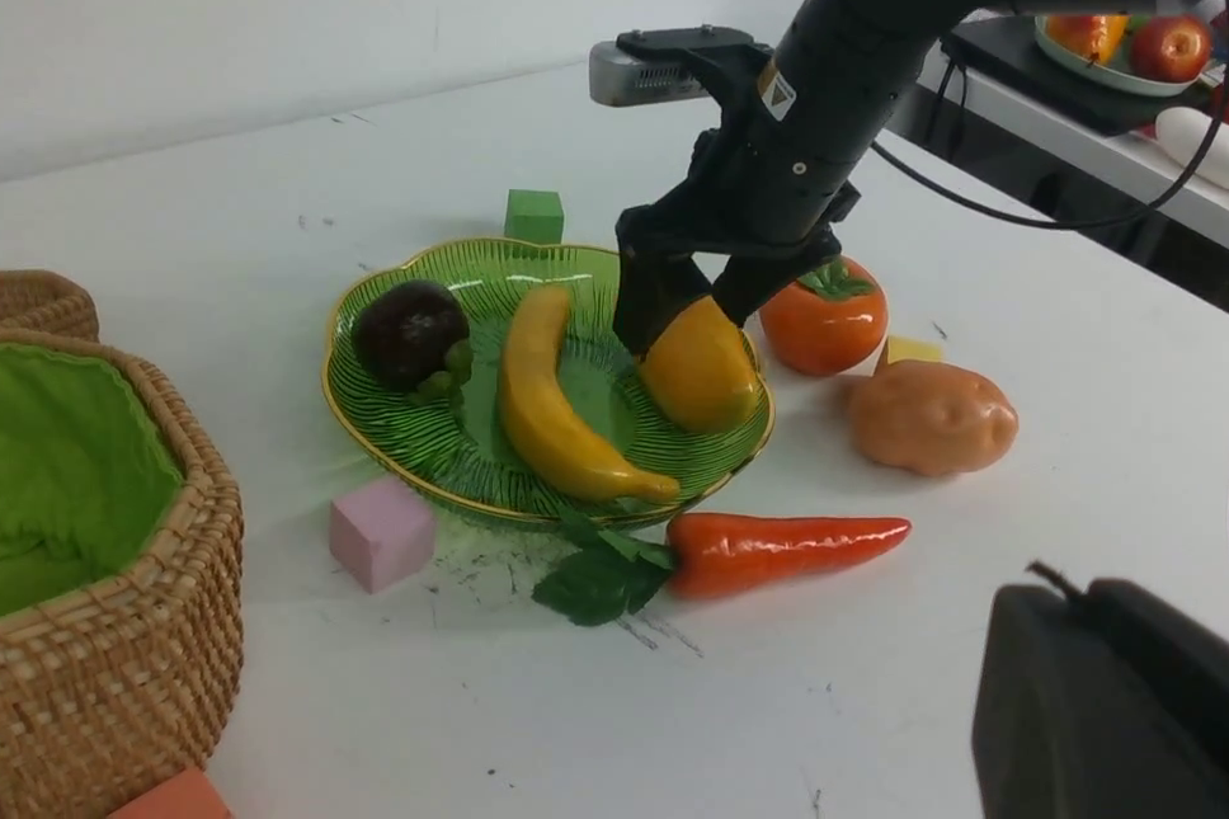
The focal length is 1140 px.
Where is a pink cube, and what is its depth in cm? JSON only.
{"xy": [385, 525], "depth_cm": 51.4}
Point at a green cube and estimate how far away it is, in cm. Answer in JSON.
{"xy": [531, 205], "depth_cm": 74.4}
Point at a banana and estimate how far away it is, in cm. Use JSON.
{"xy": [570, 455], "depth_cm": 56.8}
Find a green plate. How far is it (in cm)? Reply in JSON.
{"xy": [436, 442], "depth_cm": 59.7}
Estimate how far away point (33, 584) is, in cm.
47.9
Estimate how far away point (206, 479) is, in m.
0.400
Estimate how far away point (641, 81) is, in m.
0.525
